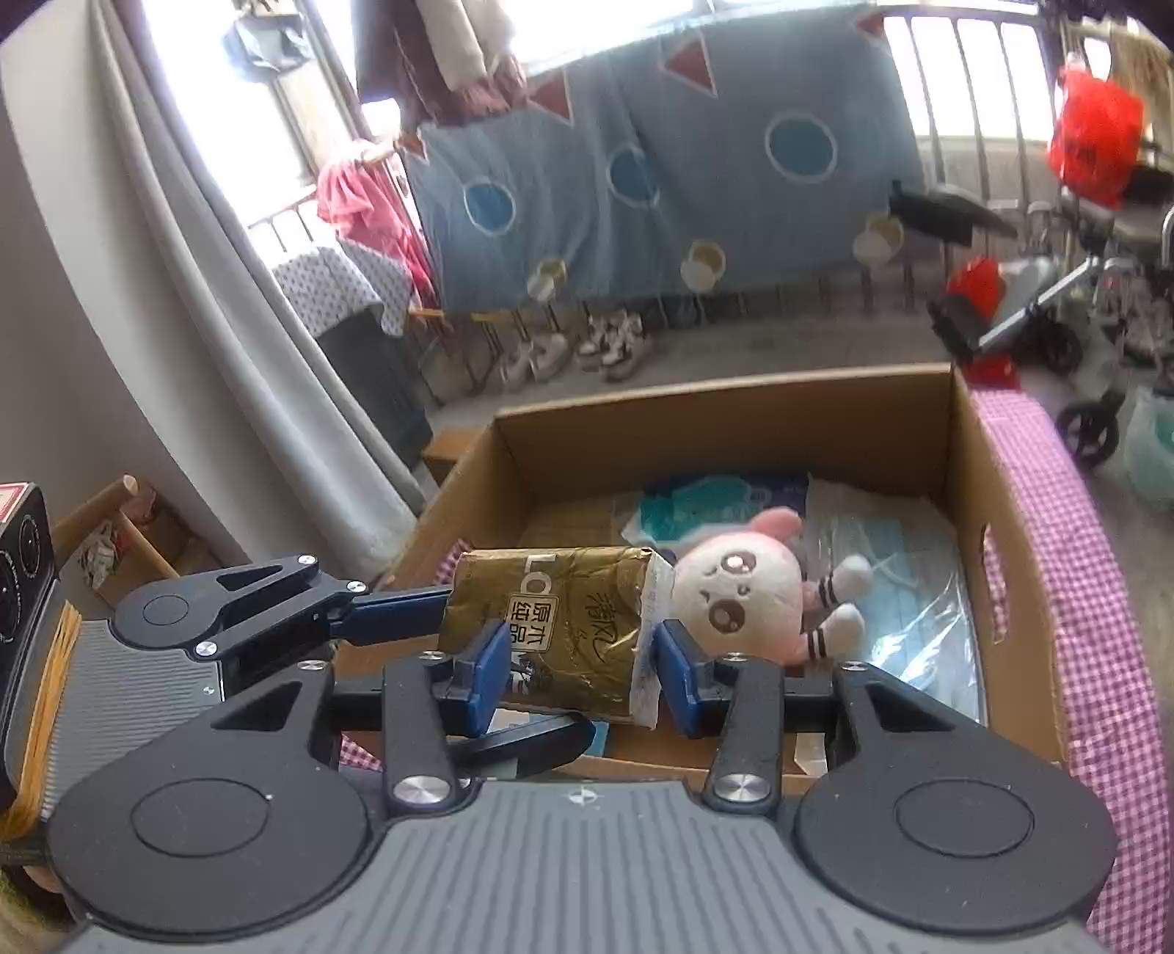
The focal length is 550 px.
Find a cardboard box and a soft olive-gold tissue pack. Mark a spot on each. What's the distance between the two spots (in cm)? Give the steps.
Cardboard box: at (874, 428), depth ~ 35.3 cm
Soft olive-gold tissue pack: at (580, 610), depth ~ 14.2 cm
Offset in the image plane ~ 22.4 cm
Depth offset = 35.3 - 14.2 = 21.1 cm
Distance = sqrt(offset in the image plane**2 + depth offset**2) = sqrt(22.4**2 + 21.1**2) = 30.8 cm
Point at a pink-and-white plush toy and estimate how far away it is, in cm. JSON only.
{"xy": [743, 594], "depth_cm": 29.2}
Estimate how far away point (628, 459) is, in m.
0.446
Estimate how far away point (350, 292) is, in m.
1.363
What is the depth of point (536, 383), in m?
1.924
